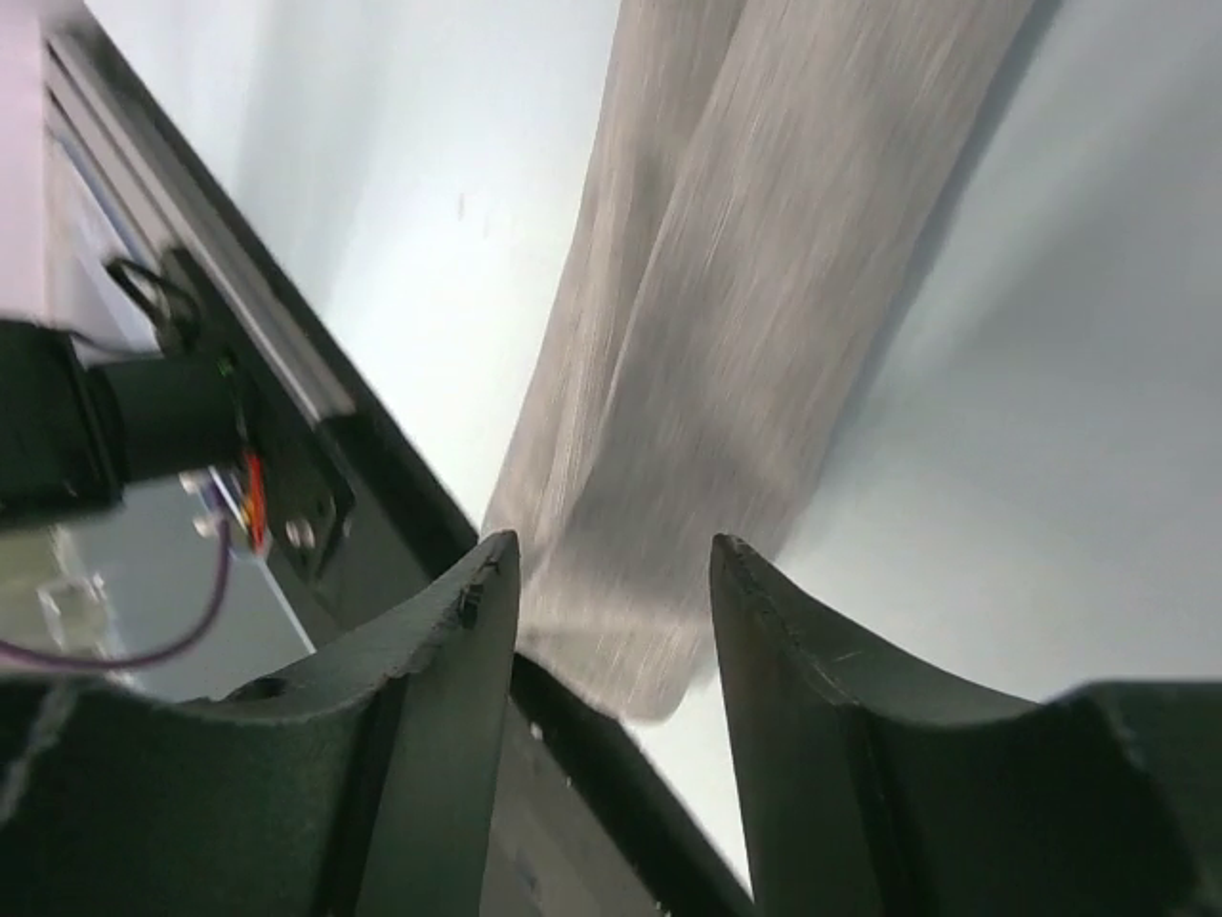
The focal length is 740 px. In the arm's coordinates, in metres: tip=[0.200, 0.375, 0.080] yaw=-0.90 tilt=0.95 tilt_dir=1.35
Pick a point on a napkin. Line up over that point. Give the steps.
Napkin: at (743, 285)
Going straight down, the gripper lands at: (748, 488)
Error right in the picture ≈ 0.001 m
Error up in the picture ≈ 0.050 m
Picture right, in the arm's axes = (cos(yaw), sin(yaw)) = (cos(-0.90), sin(-0.90)) = (0.622, -0.783)
Picture up, in the arm's axes = (-sin(yaw), cos(yaw)) = (0.783, 0.622)
Move = error right × picture right + error up × picture up = 0.001 × (0.622, -0.783) + 0.050 × (0.783, 0.622) = (0.040, 0.030) m
New position = tip + move = (0.200, 0.375) + (0.040, 0.030) = (0.240, 0.405) m
Distance to move = √(0.040² + 0.030²) = 0.050 m
Lined up already (within 0.02 m)? 0.050 ≥ 0.02, so no
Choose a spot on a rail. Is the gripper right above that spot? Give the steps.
Rail: at (300, 360)
Going straight down, the gripper lands at: (748, 488)
Error right in the picture ≈ -0.254 m
Error up in the picture ≈ 0.021 m
Picture right, in the arm's axes = (cos(yaw), sin(yaw)) = (cos(-0.90), sin(-0.90)) = (0.622, -0.783)
Picture up, in the arm's axes = (-sin(yaw), cos(yaw)) = (0.783, 0.622)
Move = error right × picture right + error up × picture up = -0.254 × (0.622, -0.783) + 0.021 × (0.783, 0.622) = (-0.142, 0.212) m
New position = tip + move = (0.200, 0.375) + (-0.142, 0.212) = (0.058, 0.587) m
Distance to move = √((-0.142)² + 0.212²) = 0.255 m
Lined up (within 0.02 m)? 0.255 ≥ 0.02, so no
